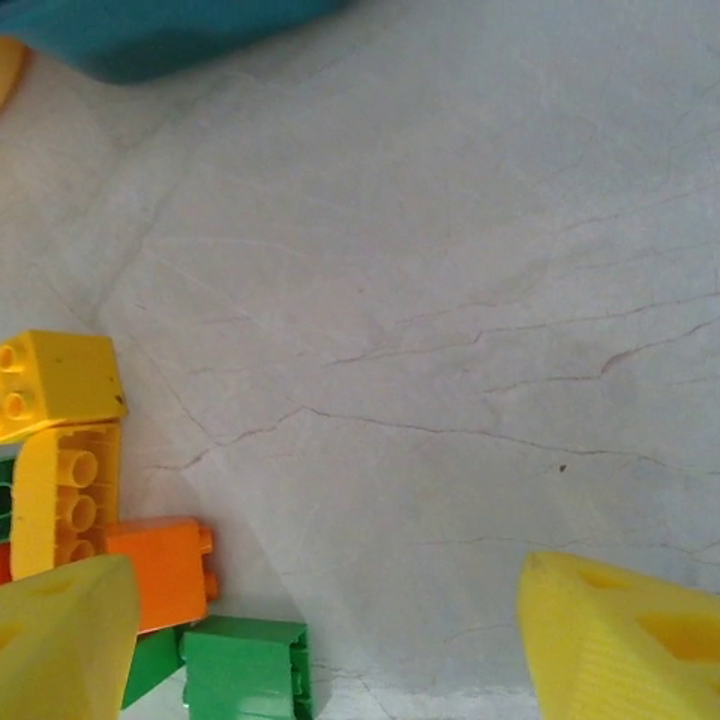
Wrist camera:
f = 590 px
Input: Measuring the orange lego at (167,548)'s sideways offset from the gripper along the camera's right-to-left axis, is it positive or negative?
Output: positive
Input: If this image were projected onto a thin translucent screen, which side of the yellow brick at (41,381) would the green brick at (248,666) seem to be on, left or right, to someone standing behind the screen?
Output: left
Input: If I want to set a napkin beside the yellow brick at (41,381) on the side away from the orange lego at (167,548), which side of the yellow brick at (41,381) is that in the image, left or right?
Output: left
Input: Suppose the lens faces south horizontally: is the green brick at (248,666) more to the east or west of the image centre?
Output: east
